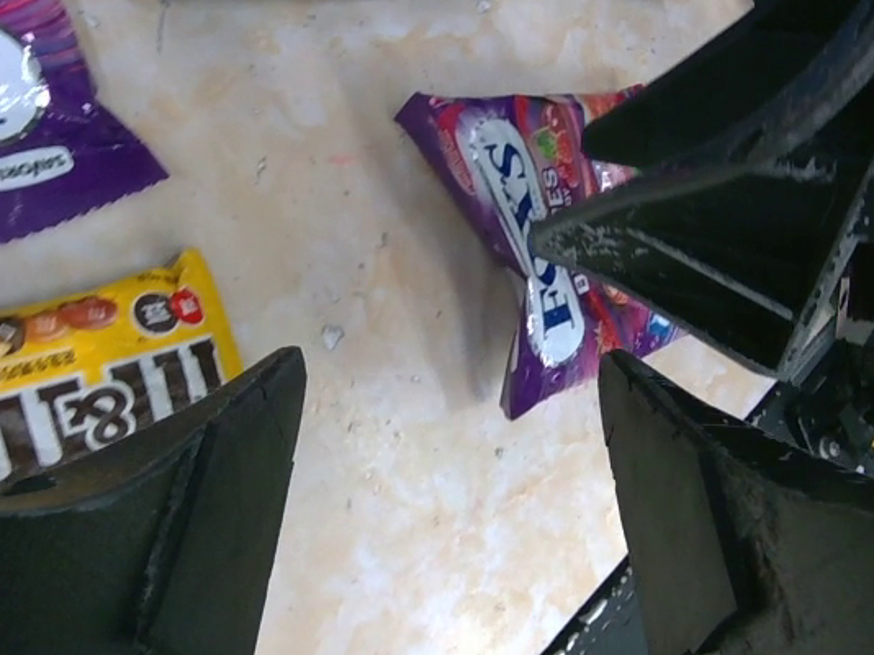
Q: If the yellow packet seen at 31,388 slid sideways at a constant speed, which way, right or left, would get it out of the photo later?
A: right
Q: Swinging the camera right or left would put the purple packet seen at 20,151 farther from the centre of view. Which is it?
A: right
